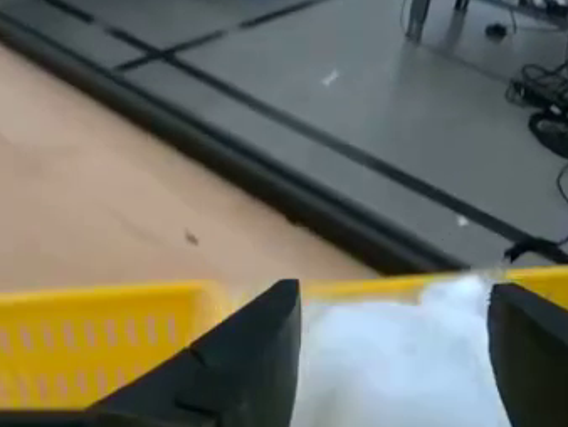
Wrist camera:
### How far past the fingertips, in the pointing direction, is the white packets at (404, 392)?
3.8 cm

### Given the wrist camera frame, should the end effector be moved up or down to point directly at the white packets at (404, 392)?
Down

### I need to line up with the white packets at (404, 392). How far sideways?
0.9 cm to the right

